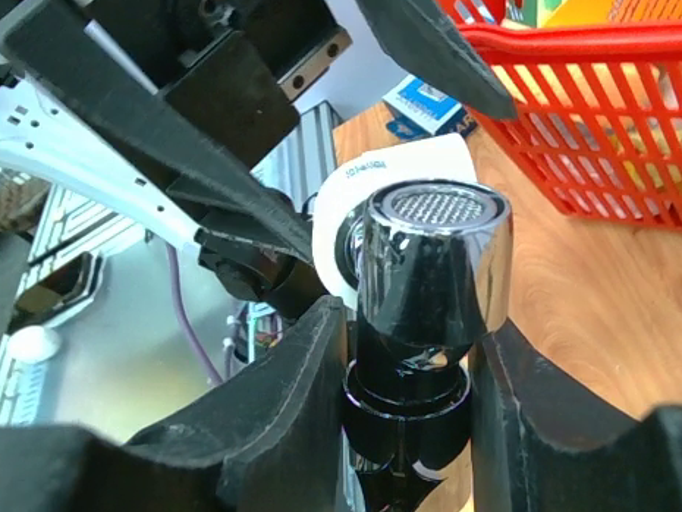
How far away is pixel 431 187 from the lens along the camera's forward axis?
0.419 feet

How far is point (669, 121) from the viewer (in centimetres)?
32.7

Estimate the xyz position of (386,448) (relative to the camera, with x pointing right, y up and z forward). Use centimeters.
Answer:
(0.9, -3.8, 12.5)

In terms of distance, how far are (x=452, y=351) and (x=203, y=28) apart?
0.539ft

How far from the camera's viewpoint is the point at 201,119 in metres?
0.236

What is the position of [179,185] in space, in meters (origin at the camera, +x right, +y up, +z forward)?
(-0.056, 0.025, 0.230)

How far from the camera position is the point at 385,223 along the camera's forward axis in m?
0.114

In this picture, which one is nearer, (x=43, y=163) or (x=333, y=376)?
(x=333, y=376)

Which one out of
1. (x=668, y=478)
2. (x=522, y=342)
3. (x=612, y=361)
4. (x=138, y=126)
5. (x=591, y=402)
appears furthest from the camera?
(x=612, y=361)

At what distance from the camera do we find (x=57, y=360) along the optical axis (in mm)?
868

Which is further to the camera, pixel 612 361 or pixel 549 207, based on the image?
pixel 549 207

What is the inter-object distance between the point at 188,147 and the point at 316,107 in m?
0.668

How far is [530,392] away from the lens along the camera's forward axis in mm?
87

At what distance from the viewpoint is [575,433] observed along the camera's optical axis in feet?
0.235

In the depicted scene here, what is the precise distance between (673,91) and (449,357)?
25.5 centimetres

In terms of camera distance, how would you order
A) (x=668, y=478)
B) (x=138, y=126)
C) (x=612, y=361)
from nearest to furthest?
(x=668, y=478), (x=138, y=126), (x=612, y=361)

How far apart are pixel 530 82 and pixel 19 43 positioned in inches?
10.91

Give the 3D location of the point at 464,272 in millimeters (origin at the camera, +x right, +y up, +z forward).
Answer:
(22, -3, 112)

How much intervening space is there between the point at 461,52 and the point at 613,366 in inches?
12.40

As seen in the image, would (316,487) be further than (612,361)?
No

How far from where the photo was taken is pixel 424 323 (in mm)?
116

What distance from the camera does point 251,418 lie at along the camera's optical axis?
0.269 feet

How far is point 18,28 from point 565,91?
11.23 inches
